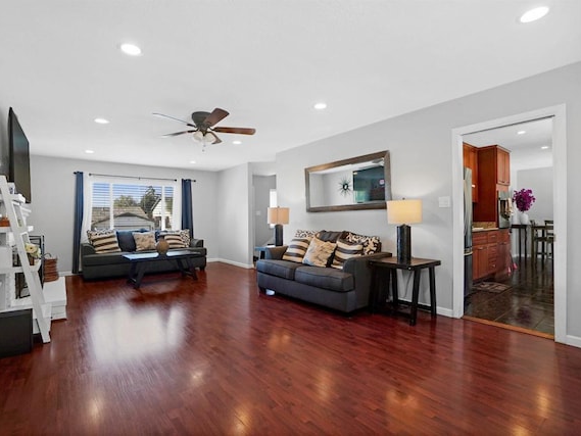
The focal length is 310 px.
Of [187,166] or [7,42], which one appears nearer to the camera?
[7,42]

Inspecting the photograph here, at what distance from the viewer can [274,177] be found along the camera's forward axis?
907cm

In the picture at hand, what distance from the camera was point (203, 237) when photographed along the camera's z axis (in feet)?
26.4

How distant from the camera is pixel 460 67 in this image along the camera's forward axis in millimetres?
2768

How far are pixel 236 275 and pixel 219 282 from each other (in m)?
0.74

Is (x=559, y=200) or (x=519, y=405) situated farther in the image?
(x=559, y=200)

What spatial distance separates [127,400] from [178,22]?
7.99ft

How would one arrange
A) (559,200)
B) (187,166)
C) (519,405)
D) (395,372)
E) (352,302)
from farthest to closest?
(187,166)
(352,302)
(559,200)
(395,372)
(519,405)

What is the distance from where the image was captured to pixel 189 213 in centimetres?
759

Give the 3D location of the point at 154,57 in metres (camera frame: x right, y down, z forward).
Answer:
(-1.09, -1.28, 2.43)

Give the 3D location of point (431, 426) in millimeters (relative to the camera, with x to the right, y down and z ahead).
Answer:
(751, 1118, 1708)

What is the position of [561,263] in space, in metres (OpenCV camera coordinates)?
(2.36, 0.40, 2.85)

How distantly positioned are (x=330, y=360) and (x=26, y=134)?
5.18 m

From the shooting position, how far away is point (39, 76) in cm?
266

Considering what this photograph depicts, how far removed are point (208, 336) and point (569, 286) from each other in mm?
3249

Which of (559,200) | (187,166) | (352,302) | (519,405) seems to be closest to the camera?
(519,405)

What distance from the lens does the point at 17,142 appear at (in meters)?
3.24

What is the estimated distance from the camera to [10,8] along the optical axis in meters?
1.81

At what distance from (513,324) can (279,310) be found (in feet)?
8.08

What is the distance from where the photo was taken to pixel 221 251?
26.8 feet

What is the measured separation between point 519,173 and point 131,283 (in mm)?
9375

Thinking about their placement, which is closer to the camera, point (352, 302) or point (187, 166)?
point (352, 302)

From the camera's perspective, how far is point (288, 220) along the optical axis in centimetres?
565
